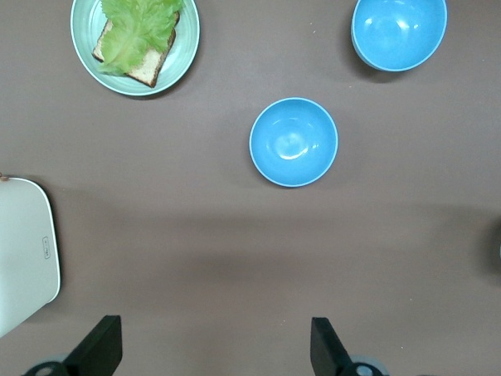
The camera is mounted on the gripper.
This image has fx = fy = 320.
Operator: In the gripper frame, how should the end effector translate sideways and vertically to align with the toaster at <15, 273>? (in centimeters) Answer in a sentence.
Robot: The in-plane displacement from the gripper axis to the toaster at <15, 273> amounts to 31.0 cm left and 6.5 cm down.
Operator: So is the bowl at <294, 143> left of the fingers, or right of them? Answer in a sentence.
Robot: The lateral correction needed for the bowl at <294, 143> is to the right.
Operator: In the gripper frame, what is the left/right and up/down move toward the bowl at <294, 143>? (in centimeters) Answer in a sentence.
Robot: In the end effector's frame, pointing the fingers straight at the bowl at <294, 143> calls for a shift of 10.1 cm right and 12.7 cm up.
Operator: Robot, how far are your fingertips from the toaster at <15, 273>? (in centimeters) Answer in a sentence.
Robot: The gap between the jaw tips and the toaster at <15, 273> is about 42.8 cm.
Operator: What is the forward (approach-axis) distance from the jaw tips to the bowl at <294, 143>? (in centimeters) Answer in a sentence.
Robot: The gripper's remaining advance to be level with the bowl at <294, 143> is 37.4 cm.
